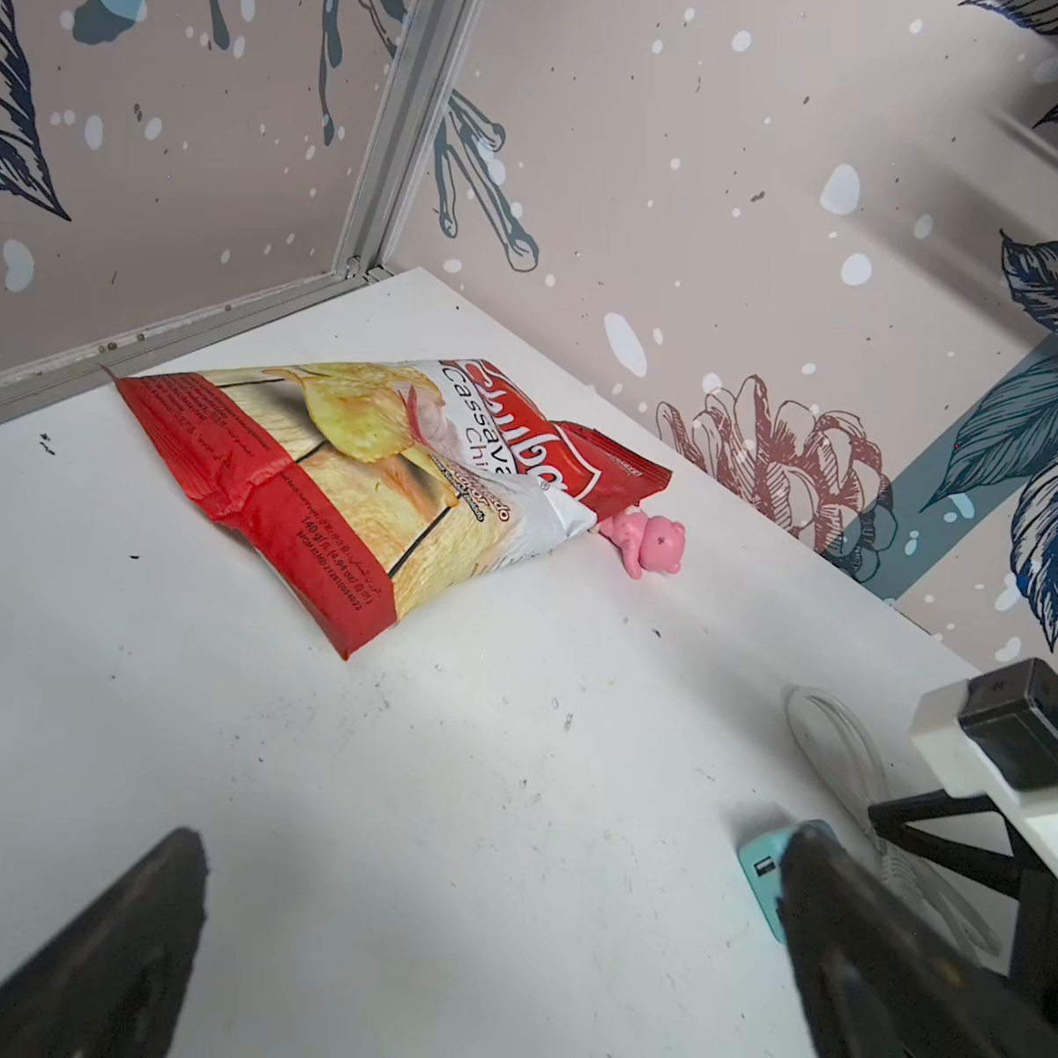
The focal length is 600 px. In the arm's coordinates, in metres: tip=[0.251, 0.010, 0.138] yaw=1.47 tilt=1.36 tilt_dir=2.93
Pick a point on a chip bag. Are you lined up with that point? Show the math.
Chip bag: pixel (379, 476)
Where the gripper would land, going straight down: (269, 1046)
Gap right in the image ≈ -0.013 m, ignoring height (the point only appears right of the landing spot because of the viewpoint)
Gap up in the image ≈ 0.175 m
Image right, in the arm's axes = (cos(yaw), sin(yaw)) = (cos(1.47), sin(1.47)) = (0.101, 0.995)
Image up, in the arm's axes = (-sin(yaw), cos(yaw)) = (-0.995, 0.101)
Move = gap right × image right + gap up × image up = -0.013 × (0.101, 0.995) + 0.175 × (-0.995, 0.101) = (-0.175, 0.005) m
Target = tip + move = (0.251, 0.010) + (-0.175, 0.005) = (0.076, 0.015) m
Distance to move = √((-0.175)² + 0.005²) = 0.175 m
Lined up (within 0.02 m)? 0.175 ≥ 0.02, so no
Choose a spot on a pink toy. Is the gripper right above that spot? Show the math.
Pink toy: pixel (651, 546)
Where the gripper would land, going straight down: (269, 1046)
Gap right in the image ≈ 0.184 m
Gap up in the image ≈ 0.256 m
Image right, in the arm's axes = (cos(yaw), sin(yaw)) = (cos(1.47), sin(1.47)) = (0.101, 0.995)
Image up, in the arm's axes = (-sin(yaw), cos(yaw)) = (-0.995, 0.101)
Move = gap right × image right + gap up × image up = 0.184 × (0.101, 0.995) + 0.256 × (-0.995, 0.101) = (-0.236, 0.209) m
Target = tip + move = (0.251, 0.010) + (-0.236, 0.209) = (0.015, 0.219) m
Distance to move = √((-0.236)² + 0.209²) = 0.315 m
Lined up (within 0.02 m)? 0.315 ≥ 0.02, so no
